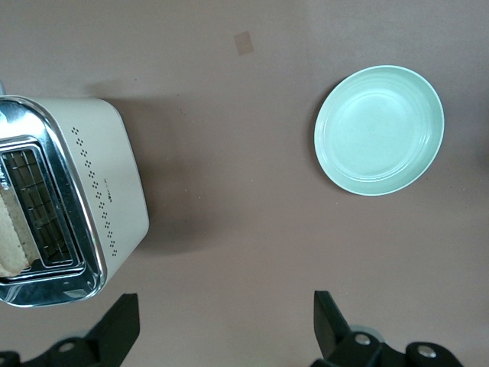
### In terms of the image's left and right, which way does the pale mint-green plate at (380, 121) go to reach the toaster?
Left

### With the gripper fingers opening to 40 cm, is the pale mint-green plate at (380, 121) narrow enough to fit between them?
Yes

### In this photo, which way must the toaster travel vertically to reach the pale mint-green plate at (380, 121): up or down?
Up

